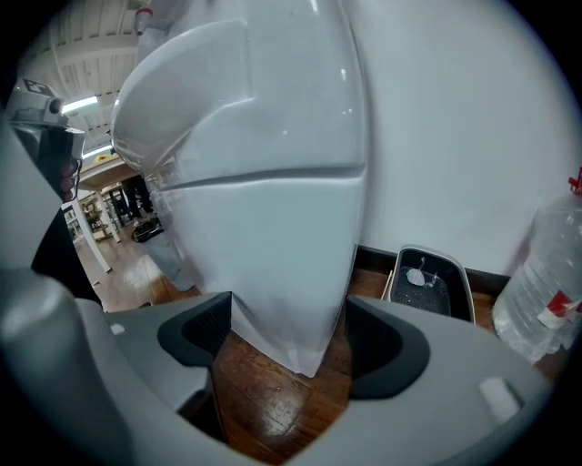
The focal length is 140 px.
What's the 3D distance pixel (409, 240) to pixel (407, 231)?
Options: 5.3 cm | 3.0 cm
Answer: 3.0 cm
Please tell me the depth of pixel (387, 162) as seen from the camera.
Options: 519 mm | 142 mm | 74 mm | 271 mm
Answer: 271 mm
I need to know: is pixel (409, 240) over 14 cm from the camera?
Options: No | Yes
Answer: Yes
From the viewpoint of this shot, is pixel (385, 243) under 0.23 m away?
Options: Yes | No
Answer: No
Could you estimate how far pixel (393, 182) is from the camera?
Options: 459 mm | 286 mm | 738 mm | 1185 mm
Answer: 286 mm
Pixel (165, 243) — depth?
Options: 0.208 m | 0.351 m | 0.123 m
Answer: 0.351 m
